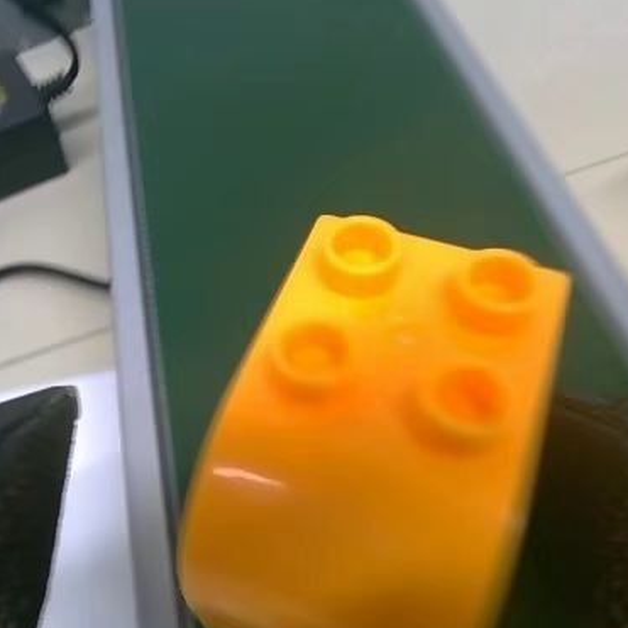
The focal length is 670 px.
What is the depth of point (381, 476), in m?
0.08
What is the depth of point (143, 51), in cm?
18.2
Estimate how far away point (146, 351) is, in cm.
12.4
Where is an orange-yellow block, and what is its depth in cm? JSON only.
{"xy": [359, 500], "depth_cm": 7.9}
